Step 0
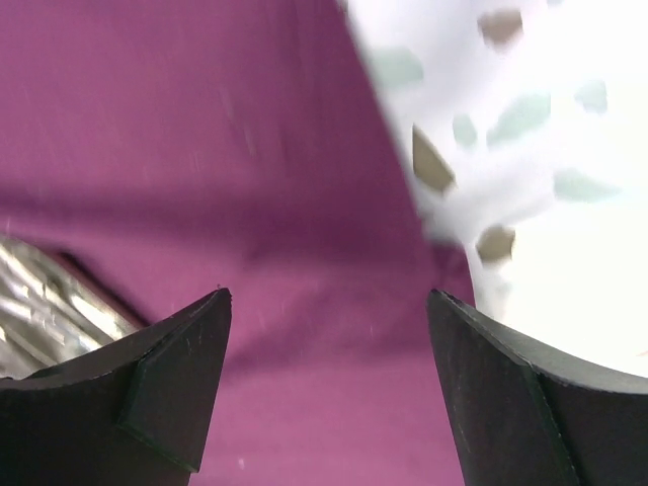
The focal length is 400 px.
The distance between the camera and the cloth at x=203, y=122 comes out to 0.141 m.
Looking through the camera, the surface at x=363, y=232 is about 0.162 m away.
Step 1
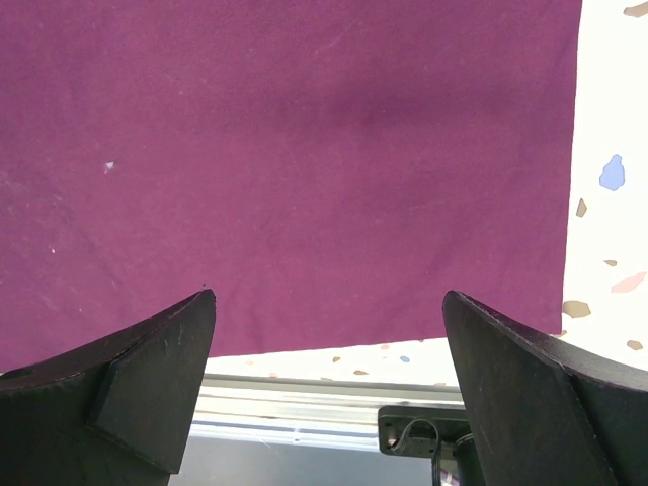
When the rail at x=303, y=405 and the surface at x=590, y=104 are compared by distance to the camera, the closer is the surface at x=590, y=104.
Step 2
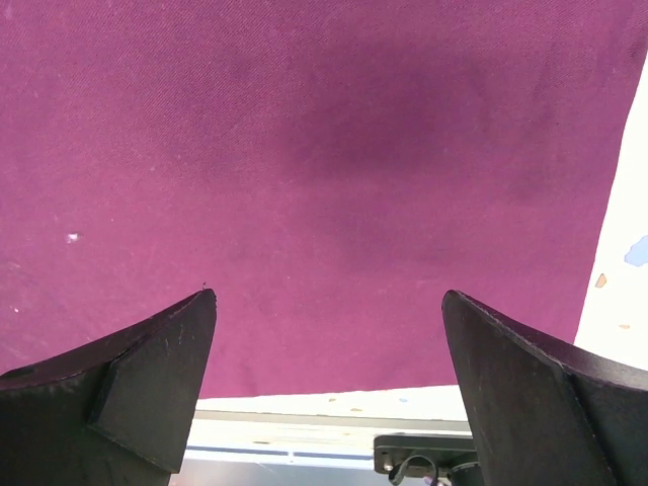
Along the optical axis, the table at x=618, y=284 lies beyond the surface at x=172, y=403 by 0.098 m.
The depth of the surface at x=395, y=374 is 0.280 m.
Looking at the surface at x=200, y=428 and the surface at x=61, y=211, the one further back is the surface at x=200, y=428.
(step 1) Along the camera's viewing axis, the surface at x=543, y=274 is 0.250 m out.
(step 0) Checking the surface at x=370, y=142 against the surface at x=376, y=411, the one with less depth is the surface at x=370, y=142.
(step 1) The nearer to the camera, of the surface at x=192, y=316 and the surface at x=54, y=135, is the surface at x=192, y=316.
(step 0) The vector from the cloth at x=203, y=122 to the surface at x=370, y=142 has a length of 0.060 m.
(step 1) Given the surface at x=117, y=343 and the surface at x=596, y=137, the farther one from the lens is the surface at x=596, y=137.
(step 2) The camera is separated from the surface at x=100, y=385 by 0.075 m.
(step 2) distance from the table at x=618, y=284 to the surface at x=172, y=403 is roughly 0.219 m
